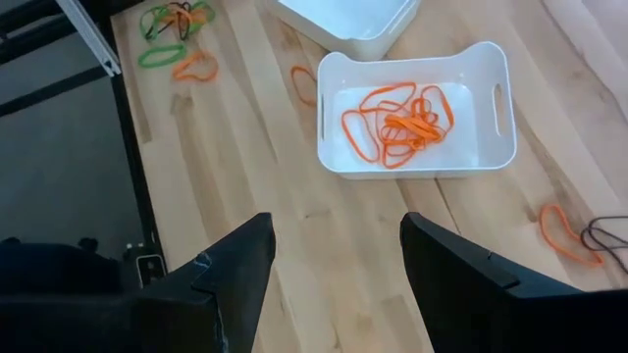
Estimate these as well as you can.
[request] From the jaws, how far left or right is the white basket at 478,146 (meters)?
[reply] right by 0.192
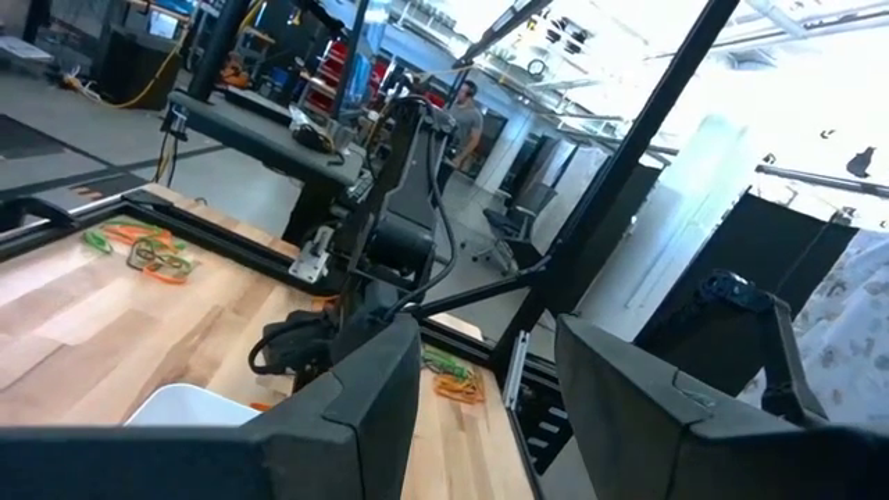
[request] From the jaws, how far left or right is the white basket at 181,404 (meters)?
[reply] left by 0.245
